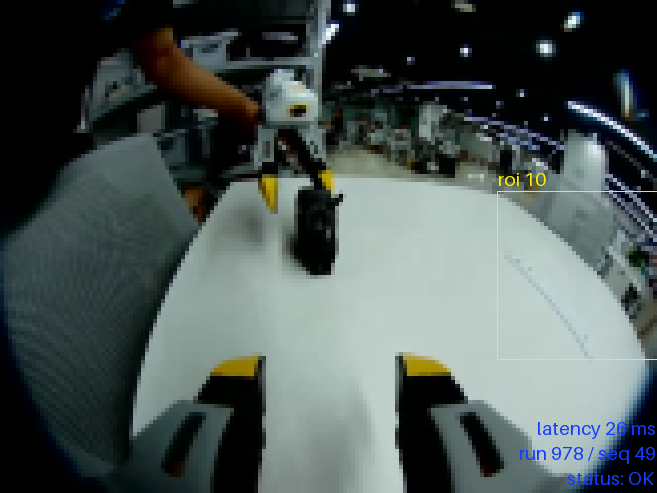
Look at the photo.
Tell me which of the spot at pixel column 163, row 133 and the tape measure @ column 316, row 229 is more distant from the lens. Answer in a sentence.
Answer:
In this photo, of the spot at pixel column 163, row 133 and the tape measure @ column 316, row 229, the more distant one is the spot at pixel column 163, row 133.
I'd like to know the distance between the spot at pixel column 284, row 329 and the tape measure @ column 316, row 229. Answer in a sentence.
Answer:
A string stretched from the spot at pixel column 284, row 329 to the tape measure @ column 316, row 229 would measure 11.8cm.
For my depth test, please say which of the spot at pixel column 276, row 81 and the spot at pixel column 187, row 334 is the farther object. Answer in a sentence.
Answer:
As for the spot at pixel column 276, row 81 and the spot at pixel column 187, row 334, the farther away is the spot at pixel column 276, row 81.
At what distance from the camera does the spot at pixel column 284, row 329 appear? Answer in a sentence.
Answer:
The distance between the lens and the spot at pixel column 284, row 329 is 19.5cm.
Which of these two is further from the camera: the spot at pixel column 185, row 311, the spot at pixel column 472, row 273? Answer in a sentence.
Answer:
For the spot at pixel column 185, row 311 versus the spot at pixel column 472, row 273, the deeper object is the spot at pixel column 472, row 273.
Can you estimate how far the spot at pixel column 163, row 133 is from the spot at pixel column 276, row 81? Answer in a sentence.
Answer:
The spot at pixel column 276, row 81 and the spot at pixel column 163, row 133 are 140.7cm apart.
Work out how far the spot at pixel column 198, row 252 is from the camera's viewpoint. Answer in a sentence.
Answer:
The distance between the lens and the spot at pixel column 198, row 252 is 28.1cm.
